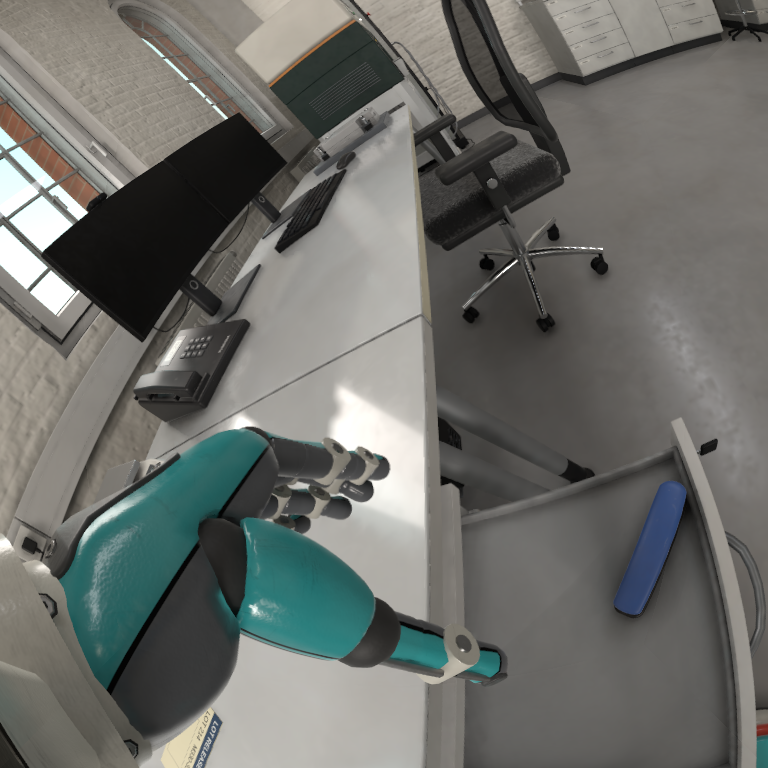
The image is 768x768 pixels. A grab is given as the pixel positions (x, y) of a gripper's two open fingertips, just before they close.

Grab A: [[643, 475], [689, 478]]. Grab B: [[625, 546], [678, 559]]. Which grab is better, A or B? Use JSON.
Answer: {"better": "B", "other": "slips"}

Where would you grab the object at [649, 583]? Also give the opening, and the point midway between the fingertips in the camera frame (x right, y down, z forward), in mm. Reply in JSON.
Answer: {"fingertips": [[629, 542], [676, 558]], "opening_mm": 57, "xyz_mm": [278, 172, 303]}

